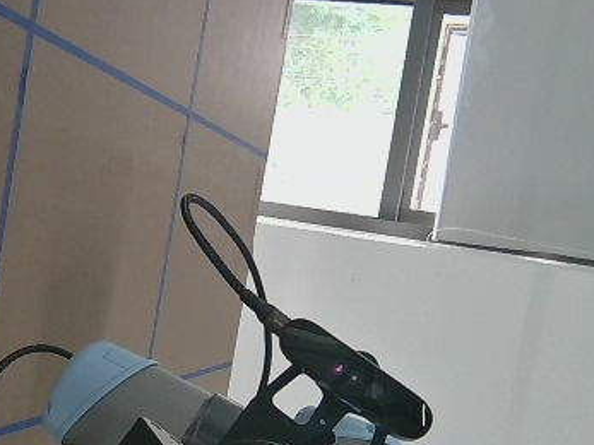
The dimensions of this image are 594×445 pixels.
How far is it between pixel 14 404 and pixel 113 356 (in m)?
0.30

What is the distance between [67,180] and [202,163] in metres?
0.38

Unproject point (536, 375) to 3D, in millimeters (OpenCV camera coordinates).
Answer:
(657, 423, 2227)

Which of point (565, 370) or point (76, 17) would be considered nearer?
point (76, 17)

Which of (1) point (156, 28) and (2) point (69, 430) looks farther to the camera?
(1) point (156, 28)

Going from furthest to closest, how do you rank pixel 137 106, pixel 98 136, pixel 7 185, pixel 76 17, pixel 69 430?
pixel 137 106, pixel 98 136, pixel 76 17, pixel 7 185, pixel 69 430

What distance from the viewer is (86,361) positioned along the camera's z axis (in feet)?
1.80

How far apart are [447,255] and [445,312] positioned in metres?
0.16

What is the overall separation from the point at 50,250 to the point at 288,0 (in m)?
0.81

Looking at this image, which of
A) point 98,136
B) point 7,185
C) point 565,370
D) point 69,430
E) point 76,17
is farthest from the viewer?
point 565,370

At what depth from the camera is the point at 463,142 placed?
238.4cm

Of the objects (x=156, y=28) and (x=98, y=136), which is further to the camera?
(x=156, y=28)

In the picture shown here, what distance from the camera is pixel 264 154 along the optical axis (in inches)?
58.07

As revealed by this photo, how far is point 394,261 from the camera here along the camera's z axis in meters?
2.38

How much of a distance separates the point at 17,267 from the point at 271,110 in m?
0.79

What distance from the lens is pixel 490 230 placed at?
2338 millimetres

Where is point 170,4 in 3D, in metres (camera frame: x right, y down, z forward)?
(-0.159, -0.273, 1.010)

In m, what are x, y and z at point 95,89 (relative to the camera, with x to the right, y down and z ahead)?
(-0.220, -0.145, 0.864)

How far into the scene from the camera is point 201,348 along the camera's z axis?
130.8cm

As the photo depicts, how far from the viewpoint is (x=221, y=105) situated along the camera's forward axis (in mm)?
1230

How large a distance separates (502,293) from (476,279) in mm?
79

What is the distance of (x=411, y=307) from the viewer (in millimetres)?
2352

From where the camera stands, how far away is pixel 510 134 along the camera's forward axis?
2340 millimetres
